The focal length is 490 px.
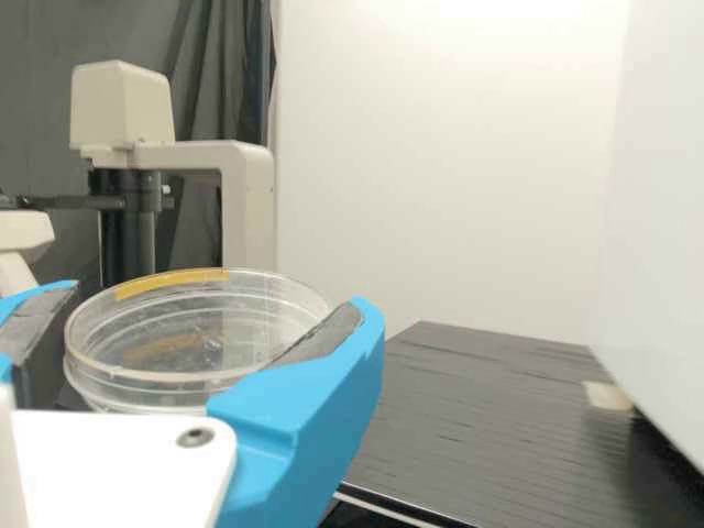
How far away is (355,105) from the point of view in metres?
1.202

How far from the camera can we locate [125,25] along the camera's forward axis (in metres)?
0.989

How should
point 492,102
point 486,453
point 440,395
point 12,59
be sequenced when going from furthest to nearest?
point 492,102, point 12,59, point 440,395, point 486,453

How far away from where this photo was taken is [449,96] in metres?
1.103

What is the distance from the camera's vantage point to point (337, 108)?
1.225 m

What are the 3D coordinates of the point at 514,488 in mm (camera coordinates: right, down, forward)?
(109, 152, 335)

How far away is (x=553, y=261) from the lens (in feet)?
3.403

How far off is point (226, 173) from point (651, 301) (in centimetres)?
33.9

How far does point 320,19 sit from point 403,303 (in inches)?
28.52

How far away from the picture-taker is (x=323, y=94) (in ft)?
4.062

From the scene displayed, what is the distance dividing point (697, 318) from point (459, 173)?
2.769 ft

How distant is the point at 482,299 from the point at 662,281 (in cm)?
75.6

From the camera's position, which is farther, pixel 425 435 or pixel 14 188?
pixel 14 188

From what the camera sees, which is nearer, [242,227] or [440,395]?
[242,227]

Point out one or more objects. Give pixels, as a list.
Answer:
- petri dish (198, 380)

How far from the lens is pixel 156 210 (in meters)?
0.492

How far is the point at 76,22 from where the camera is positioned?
900 mm

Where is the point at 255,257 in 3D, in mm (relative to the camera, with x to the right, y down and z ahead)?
(-79, -4, 405)
